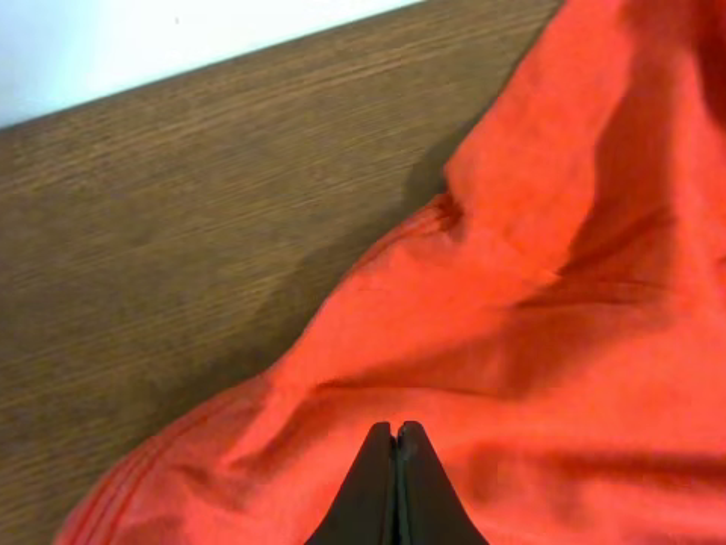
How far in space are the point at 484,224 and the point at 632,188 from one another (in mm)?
53

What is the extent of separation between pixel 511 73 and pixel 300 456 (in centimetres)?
15.2

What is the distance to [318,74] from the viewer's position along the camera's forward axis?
18.5 centimetres

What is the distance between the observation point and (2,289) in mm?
173

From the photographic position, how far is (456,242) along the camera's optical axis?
155 millimetres

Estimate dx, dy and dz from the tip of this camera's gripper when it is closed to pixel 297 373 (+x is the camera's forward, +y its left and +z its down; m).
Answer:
(0.054, 0.026, -0.004)

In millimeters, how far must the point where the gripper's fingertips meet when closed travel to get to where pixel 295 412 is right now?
60

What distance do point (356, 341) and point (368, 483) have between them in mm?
83

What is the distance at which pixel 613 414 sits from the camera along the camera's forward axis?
0.467 ft

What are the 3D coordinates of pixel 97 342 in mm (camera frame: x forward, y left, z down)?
(167, 86, 23)

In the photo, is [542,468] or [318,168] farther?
[318,168]

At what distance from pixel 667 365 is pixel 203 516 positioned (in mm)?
145

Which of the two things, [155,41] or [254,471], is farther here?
[155,41]

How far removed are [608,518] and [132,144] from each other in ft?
0.65

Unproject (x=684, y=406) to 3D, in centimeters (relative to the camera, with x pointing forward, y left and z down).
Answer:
(14.2, -9.8, 4.1)

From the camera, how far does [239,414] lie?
0.15 meters

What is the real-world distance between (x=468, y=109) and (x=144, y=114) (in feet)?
0.39

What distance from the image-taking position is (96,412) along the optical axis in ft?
0.53

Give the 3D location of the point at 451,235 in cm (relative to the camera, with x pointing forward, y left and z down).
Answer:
(15.5, -2.8, -1.2)

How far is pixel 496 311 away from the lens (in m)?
0.15

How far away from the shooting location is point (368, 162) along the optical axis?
0.17m

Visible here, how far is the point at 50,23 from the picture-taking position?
0.16 metres

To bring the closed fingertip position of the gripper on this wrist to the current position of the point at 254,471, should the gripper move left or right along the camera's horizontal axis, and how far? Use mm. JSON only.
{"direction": "left", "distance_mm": 38}

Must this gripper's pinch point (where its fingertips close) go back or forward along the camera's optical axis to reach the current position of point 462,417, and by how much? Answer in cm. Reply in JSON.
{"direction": "forward", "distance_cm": 4.7}

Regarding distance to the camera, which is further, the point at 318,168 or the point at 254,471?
the point at 318,168
